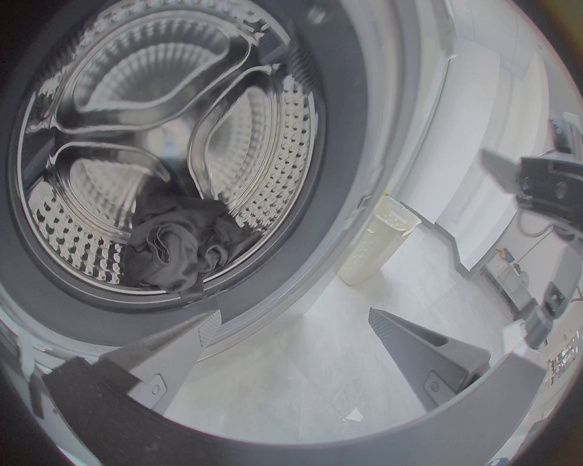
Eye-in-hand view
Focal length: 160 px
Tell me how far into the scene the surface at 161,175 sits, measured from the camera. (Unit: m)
I'd say 0.238 m.
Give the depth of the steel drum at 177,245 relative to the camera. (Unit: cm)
Around 17.6 cm.
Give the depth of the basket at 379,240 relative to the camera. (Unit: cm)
I'd say 50.7 cm.
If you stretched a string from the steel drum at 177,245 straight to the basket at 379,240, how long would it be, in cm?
Somewhere around 56.3 cm.
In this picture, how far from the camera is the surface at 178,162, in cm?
It's about 24.4 cm away.
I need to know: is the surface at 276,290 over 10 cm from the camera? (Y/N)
Y
